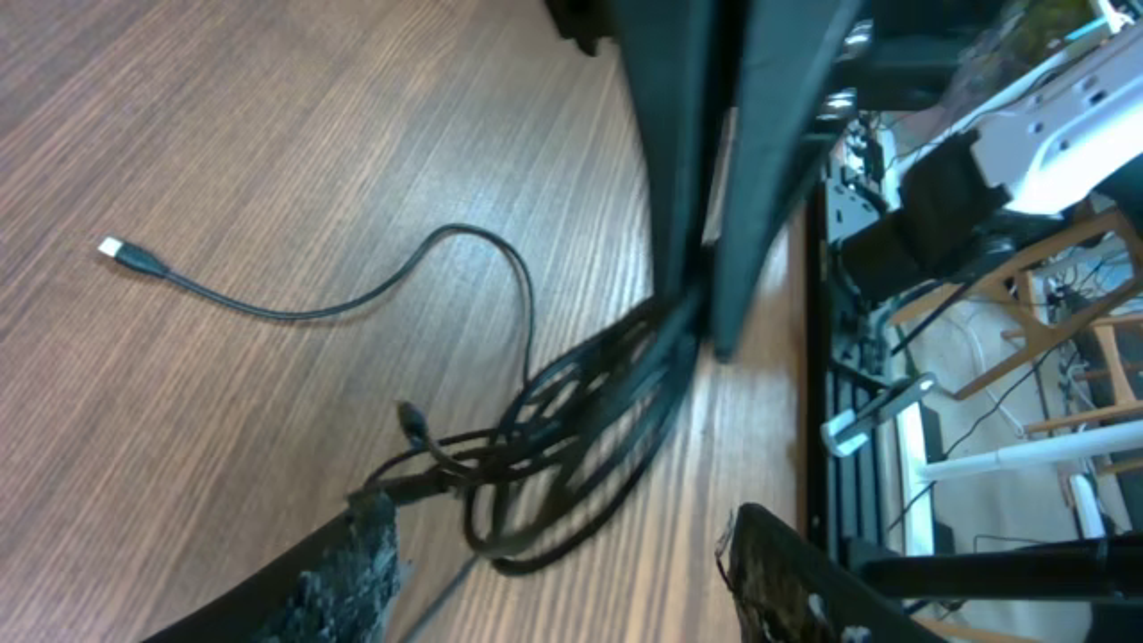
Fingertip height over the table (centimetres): 21
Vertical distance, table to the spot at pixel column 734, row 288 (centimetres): 23
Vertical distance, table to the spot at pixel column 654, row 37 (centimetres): 25
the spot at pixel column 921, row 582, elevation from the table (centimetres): 6
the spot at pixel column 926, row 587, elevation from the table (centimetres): 6
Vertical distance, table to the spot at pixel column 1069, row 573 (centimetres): 14
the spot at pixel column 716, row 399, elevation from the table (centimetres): 0
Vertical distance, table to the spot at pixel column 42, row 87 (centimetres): 0
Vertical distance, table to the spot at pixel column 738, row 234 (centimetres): 24
